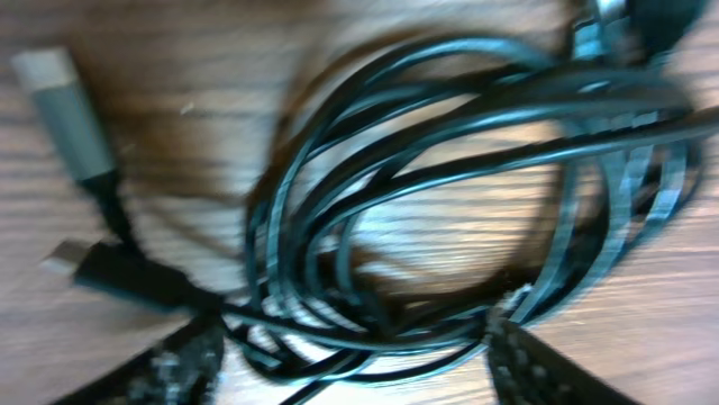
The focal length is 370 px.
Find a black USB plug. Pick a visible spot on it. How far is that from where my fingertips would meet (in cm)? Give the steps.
Where the fingertips would meet: at (356, 332), depth: about 9.5 cm
Black USB plug: at (110, 270), depth: about 9.7 cm
Ahead = object depth - fingertip depth = 9.7 - 9.5 = 0.2 cm
Right of the fingertips: about -6.6 cm
Down from the fingertips: about -1.6 cm
Distance = sqrt(ahead^2 + right^2 + down^2) = sqrt(0.2^2 + (-6.6)^2 + (-1.6)^2) = 6.8 cm
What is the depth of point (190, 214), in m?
0.110
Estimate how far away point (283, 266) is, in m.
0.113
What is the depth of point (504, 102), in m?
0.082
